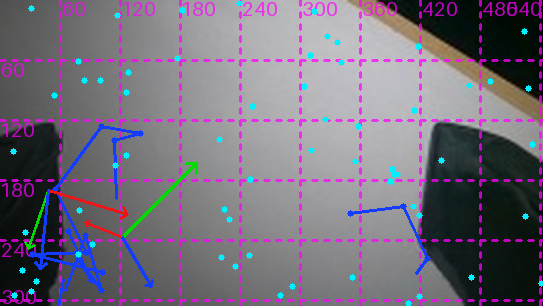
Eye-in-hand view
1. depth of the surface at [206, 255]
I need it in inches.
8.8 inches
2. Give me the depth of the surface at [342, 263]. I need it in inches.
9.8 inches
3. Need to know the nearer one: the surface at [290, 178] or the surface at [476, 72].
the surface at [290, 178]
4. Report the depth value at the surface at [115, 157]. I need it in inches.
9.7 inches
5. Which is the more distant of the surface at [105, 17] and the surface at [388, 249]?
the surface at [105, 17]
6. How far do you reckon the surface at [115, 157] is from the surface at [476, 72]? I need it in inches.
14.9 inches
